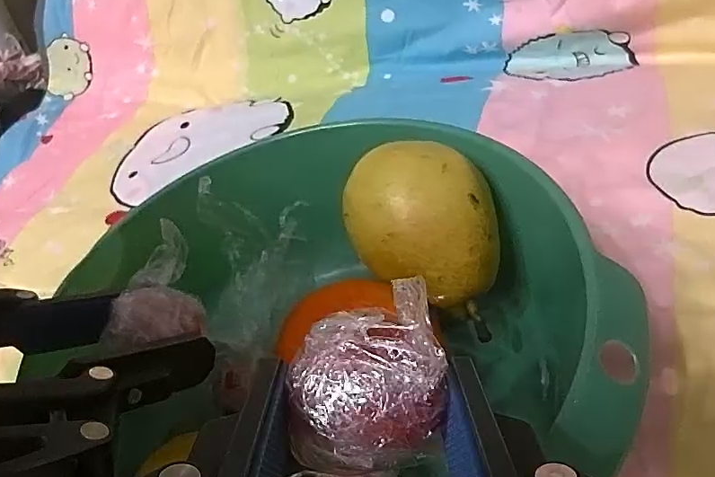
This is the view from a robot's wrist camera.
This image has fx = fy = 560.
Dragging both straight at the camera, does the plastic-wrapped red fruit at (366,388) reach it after the yellow pear?
no
To push the plastic-wrapped dark purple fruit at (154,313) off the nearer of the photo's left and right edges, which side of it do I poke, left or right?
right
Suppose this picture is shown in a mirrored, selfie-style preview. Does the yellow pear appear on the right or left side of the plastic-wrapped dark purple fruit at (154,313)?
left
Which half of the photo, left or right, would you crop off to get rid of the part of the green bowl at (584,264)?
right
